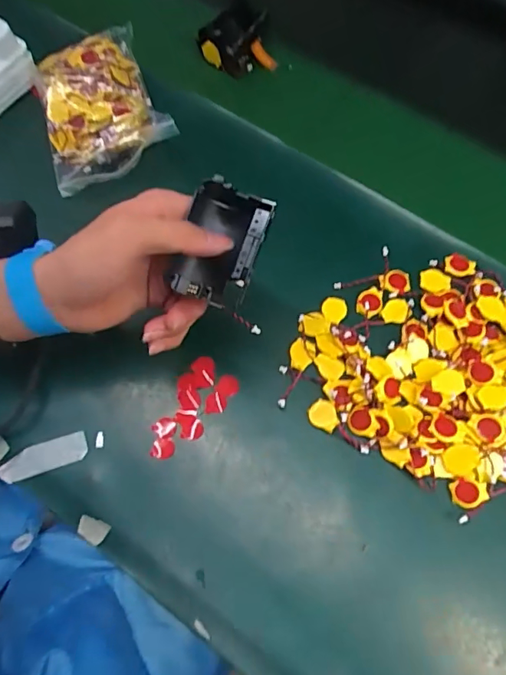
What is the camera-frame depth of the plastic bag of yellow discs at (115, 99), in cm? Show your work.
Opposite edges: (66, 47), (124, 175)
Real span across the line of sight ≈ 12.7 cm
Span in the image = √((124 - 66)² + (175 - 47)²) = 141 px
Focal length ≈ 490 px
Distance = focal length · real span / span in the image = 490 · 12.7 / 141 = 44.1 cm
